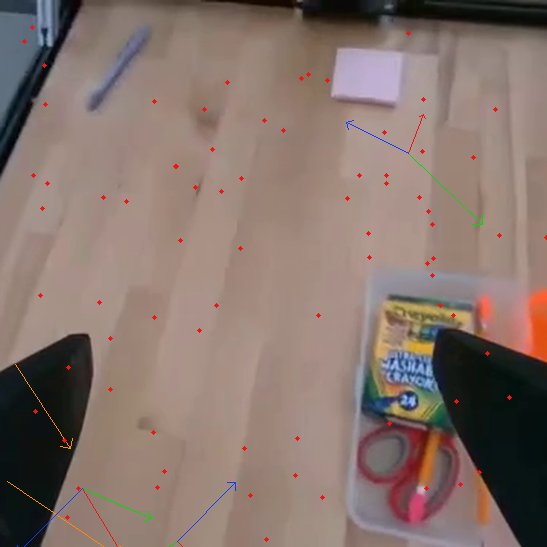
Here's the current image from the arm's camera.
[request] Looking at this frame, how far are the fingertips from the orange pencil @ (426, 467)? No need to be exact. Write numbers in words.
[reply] Thirty-five centimetres
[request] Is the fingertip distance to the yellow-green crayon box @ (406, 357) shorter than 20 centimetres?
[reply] No
